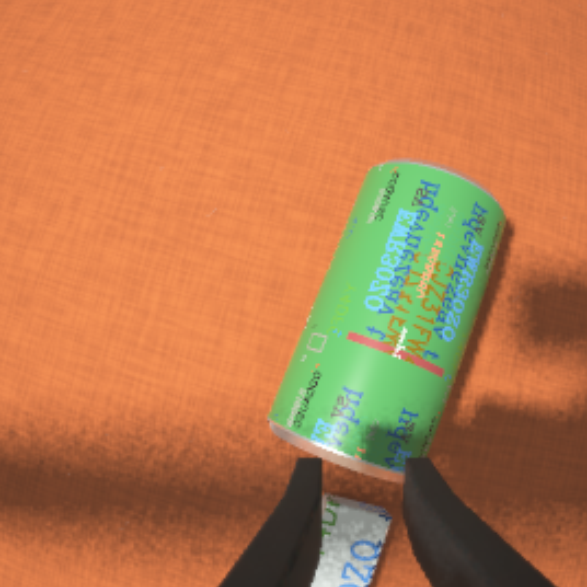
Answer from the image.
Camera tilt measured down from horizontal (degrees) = 81
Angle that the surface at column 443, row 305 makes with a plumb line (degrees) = 70
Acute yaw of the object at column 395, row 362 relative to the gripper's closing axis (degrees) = 69
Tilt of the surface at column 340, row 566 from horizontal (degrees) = 0
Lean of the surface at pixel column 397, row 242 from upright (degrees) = 66
